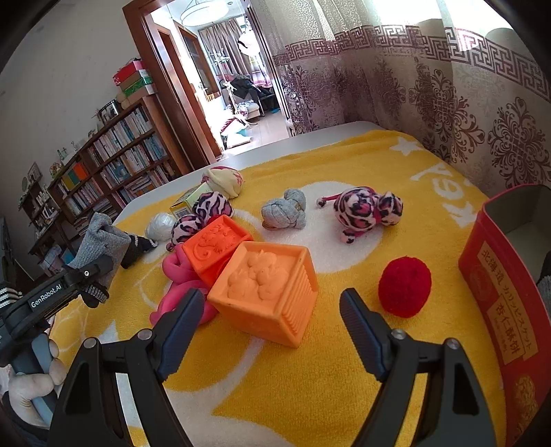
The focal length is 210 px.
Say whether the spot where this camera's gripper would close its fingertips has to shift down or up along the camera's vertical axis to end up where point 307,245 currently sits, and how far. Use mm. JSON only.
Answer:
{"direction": "up", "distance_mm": 26}

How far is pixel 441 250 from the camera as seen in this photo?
145mm

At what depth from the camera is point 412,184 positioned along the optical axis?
223mm

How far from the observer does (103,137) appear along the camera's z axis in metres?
1.181

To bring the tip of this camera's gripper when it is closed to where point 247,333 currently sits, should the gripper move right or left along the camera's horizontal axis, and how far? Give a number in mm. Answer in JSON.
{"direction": "left", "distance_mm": 20}

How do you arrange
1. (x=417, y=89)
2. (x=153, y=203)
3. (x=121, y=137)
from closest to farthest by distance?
(x=417, y=89), (x=153, y=203), (x=121, y=137)

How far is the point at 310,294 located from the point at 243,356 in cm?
7.0

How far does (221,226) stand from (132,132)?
1.650m

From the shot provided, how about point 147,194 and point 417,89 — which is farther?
point 147,194

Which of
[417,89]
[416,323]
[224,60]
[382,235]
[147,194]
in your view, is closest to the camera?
[416,323]

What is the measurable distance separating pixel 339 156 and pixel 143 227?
0.397 m

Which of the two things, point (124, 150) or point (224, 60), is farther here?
point (224, 60)

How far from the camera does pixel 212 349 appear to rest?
0.151 m

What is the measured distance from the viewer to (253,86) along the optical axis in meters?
3.567

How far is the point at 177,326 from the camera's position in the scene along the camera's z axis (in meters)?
0.079

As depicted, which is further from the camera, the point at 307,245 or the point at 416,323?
the point at 307,245

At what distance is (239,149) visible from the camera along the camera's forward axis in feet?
9.229

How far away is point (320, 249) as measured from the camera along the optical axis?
19.8 centimetres

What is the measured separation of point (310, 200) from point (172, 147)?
1.519m

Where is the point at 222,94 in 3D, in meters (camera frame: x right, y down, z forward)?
(-0.989, -2.860, 3.519)

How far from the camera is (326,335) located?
13.5 cm

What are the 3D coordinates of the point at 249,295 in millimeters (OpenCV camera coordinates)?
(-13, 37, 123)

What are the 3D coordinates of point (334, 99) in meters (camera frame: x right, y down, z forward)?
(0.166, -0.356, 0.454)

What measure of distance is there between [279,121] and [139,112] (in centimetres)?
266.2

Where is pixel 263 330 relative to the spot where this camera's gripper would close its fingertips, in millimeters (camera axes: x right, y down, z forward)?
(-6, 26, 0)

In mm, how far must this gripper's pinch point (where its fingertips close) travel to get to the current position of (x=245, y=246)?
44

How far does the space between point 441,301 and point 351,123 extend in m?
0.503
